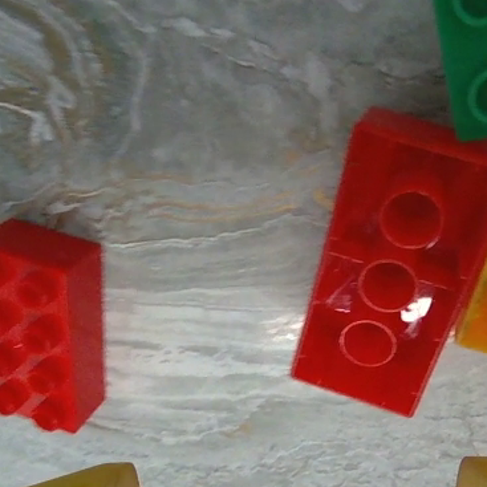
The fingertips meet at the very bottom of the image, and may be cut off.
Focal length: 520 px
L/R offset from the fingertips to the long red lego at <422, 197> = right 1.0 inches
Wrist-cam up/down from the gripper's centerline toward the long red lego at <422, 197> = up
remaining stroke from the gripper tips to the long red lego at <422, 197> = 1.2 inches
